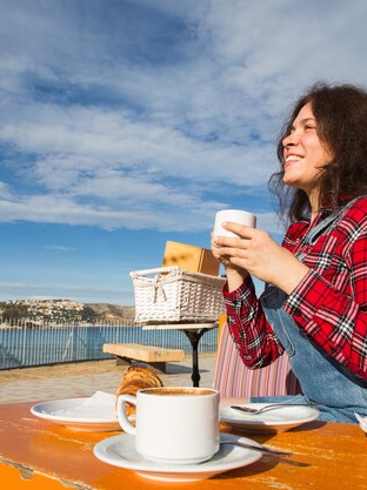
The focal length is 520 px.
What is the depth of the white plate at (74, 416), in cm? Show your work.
Edges: (29, 410), (116, 415)
Physical span parallel to the image plane ≈ 18.5 cm
Apparent span = √((116 - 29)² + (415 - 410)²) = 87 px
Depth = focal length × physical span / apparent span = 520 × 18.5 / 87 = 110.6 cm
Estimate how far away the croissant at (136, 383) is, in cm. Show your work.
Edges: (126, 412), (161, 380)
Physical span parallel to the image plane ≈ 10.5 cm
Apparent span = √((161 - 126)² + (412 - 380)²) = 47 px
Depth = focal length × physical span / apparent span = 520 × 10.5 / 47 = 116.2 cm
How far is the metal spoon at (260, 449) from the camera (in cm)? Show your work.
Edges: (226, 442), (289, 456)
Physical span parallel to the image plane ≈ 10.4 cm
Apparent span = √((289 - 226)² + (456 - 442)²) = 65 px
Depth = focal length × physical span / apparent span = 520 × 10.4 / 65 = 83.2 cm
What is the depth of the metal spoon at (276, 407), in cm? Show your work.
Edges: (236, 410), (313, 407)
Physical span parallel to the image plane ≈ 17.3 cm
Apparent span = √((313 - 236)² + (410 - 407)²) = 77 px
Depth = focal length × physical span / apparent span = 520 × 17.3 / 77 = 116.8 cm
